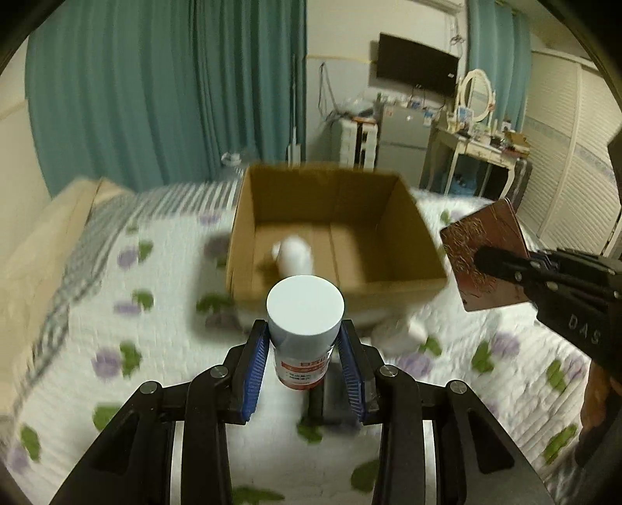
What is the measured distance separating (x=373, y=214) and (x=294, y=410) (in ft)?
1.01

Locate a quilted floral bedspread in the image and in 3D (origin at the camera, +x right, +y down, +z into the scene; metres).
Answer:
[117, 342], at (-0.216, 0.090, 0.207)

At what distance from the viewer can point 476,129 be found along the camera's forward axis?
4.531ft

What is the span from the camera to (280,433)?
0.19 m

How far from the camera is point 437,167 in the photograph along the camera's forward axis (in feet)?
5.89

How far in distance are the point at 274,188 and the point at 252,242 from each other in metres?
0.08

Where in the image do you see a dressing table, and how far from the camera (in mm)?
(478, 152), 1325 mm

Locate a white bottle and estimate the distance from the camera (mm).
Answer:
(304,317), 104 mm

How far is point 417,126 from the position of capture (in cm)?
138.2

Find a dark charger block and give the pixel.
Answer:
(330, 398)

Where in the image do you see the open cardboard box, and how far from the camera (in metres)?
[363, 259], 0.349 metres

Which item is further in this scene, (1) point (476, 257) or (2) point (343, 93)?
(2) point (343, 93)

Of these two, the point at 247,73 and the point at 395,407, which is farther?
the point at 247,73

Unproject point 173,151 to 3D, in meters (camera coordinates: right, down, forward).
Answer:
(-0.910, -0.803, 1.373)

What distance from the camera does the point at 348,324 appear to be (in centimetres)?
11.5

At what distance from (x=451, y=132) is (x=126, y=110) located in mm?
2216

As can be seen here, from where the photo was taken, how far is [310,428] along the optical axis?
0.657ft

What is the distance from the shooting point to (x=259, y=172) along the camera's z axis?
11.60 inches

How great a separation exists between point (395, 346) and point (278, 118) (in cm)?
208.7

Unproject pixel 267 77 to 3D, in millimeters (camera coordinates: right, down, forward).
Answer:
(-290, -1563, 1517)

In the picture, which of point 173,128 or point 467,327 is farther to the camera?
point 173,128

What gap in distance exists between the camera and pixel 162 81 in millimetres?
1006
